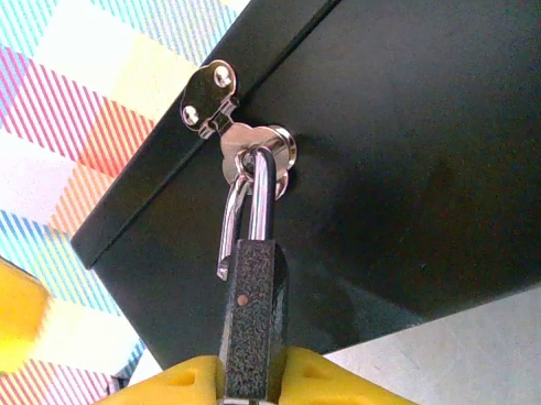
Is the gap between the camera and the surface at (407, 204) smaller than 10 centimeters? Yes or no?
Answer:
No
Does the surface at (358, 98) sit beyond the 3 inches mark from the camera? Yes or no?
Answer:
Yes
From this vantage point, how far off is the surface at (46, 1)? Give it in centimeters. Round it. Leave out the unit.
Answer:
47
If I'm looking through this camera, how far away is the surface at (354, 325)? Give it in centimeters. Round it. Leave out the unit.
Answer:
15
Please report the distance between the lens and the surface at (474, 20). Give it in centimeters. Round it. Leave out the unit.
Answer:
11
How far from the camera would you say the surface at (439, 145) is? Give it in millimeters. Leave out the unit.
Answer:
121
